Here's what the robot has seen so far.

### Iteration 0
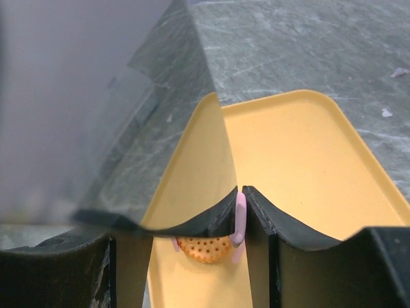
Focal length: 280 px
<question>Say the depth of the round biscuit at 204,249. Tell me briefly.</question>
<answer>Close to 8.6 in.</answer>

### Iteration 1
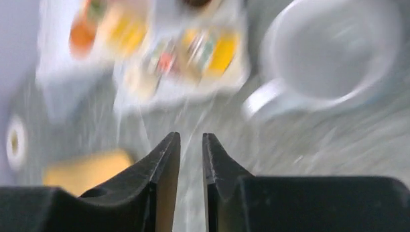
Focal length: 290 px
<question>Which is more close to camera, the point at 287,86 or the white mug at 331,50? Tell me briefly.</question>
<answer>The point at 287,86 is in front.</answer>
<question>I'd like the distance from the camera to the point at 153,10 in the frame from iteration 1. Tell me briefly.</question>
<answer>Around 10.0 in.</answer>

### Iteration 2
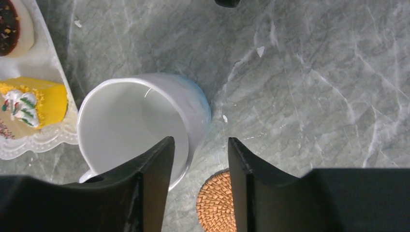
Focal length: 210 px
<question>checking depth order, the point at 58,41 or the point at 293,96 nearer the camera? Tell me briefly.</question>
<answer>The point at 293,96.</answer>
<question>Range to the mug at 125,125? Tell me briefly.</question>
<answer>It's roughly 7.7 in from the lens.</answer>
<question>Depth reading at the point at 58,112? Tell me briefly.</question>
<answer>Around 9.2 in.</answer>
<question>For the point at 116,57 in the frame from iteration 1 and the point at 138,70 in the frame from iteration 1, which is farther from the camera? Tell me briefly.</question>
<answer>The point at 138,70 in the frame from iteration 1 is farther.</answer>
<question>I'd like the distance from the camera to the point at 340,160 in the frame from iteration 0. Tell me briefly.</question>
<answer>I'd estimate 10.6 in.</answer>
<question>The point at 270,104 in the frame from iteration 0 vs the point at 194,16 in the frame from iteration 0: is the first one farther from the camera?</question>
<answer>no</answer>
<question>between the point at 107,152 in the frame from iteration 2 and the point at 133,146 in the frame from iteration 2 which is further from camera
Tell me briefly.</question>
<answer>Farther: the point at 133,146 in the frame from iteration 2</answer>
